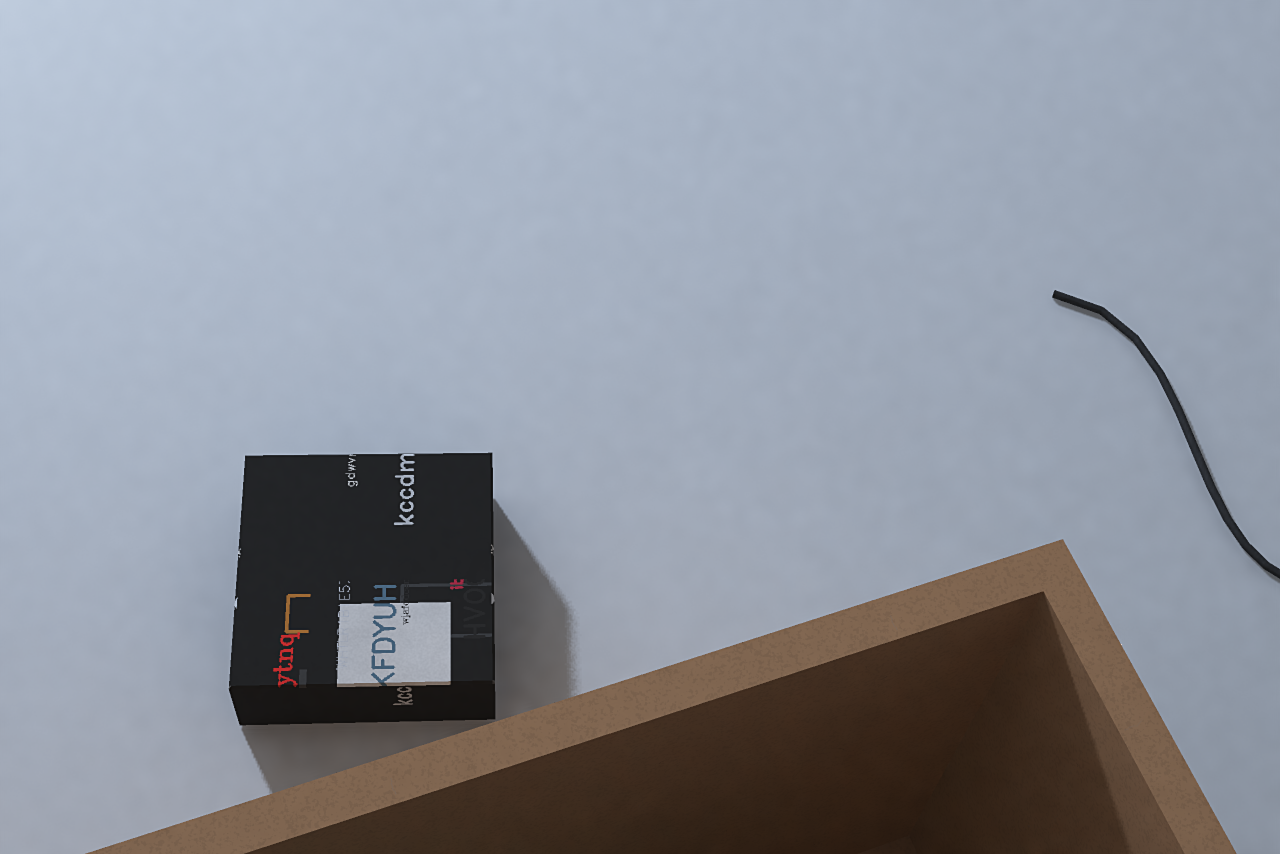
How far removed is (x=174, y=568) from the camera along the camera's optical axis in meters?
0.607

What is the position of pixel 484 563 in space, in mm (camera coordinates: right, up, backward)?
(-49, -43, -583)

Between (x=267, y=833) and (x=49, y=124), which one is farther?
(x=49, y=124)

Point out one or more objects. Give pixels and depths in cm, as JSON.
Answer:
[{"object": "box", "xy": [365, 589], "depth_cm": 57.5}]

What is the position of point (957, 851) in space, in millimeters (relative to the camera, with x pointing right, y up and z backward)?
(92, -122, -534)

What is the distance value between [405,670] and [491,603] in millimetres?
34

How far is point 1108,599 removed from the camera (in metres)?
0.623

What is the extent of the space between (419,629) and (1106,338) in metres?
0.281

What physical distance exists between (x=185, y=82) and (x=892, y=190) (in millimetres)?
276

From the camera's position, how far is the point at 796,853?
1.778ft

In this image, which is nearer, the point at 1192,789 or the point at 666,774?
the point at 1192,789

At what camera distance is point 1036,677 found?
1.468ft

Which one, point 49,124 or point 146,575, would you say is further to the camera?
point 49,124

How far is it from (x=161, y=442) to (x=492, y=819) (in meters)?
0.260

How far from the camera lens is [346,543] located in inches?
22.96

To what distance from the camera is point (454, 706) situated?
0.575 m

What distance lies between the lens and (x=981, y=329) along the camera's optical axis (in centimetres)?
67.9

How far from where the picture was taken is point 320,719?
0.578 meters
